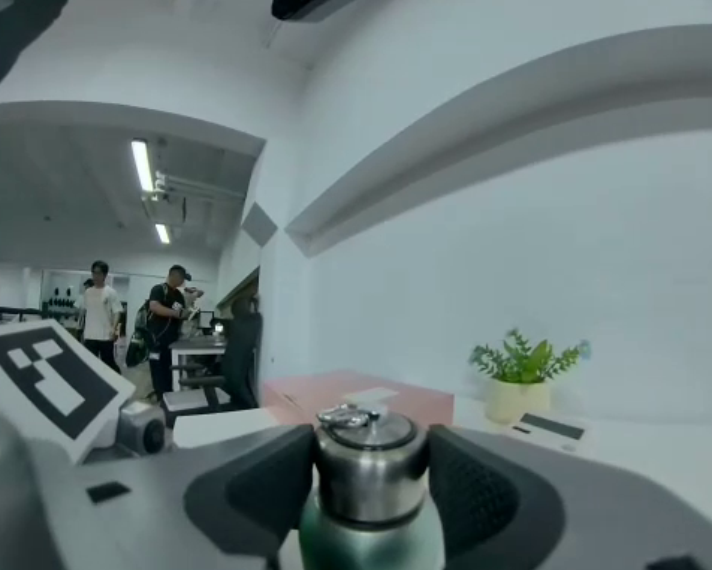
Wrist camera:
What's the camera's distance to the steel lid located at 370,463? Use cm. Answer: The steel lid located at 370,463 sits about 7.0 cm away.
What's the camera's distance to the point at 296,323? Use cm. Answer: 121.6 cm, roughly.
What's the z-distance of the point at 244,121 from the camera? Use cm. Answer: The point at 244,121 sits about 127.7 cm away.
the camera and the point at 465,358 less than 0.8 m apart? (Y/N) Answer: Y
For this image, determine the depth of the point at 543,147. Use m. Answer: Its depth is about 0.397 m.
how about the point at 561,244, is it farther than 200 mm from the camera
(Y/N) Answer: Y
